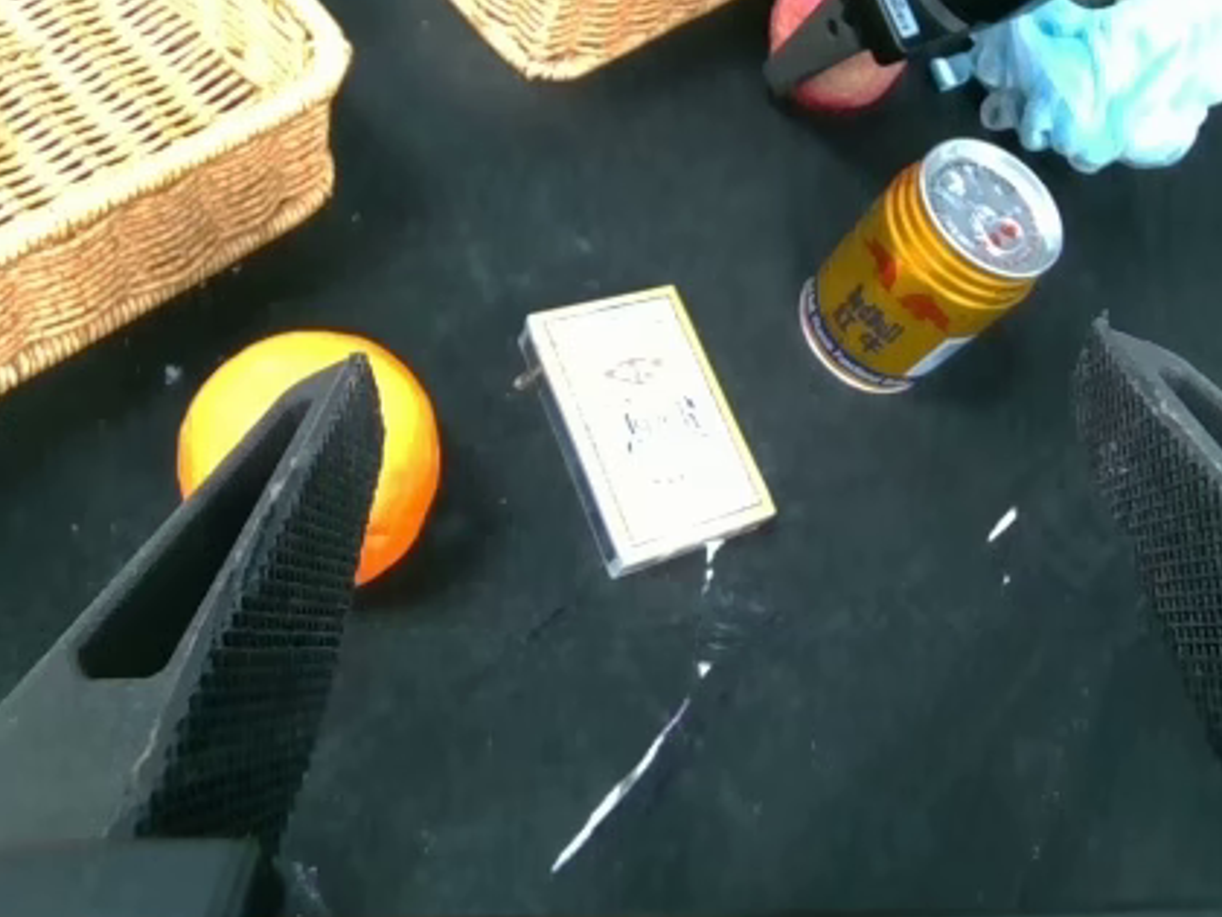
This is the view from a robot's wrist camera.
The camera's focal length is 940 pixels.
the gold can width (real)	6.2 cm
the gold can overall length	10.6 cm
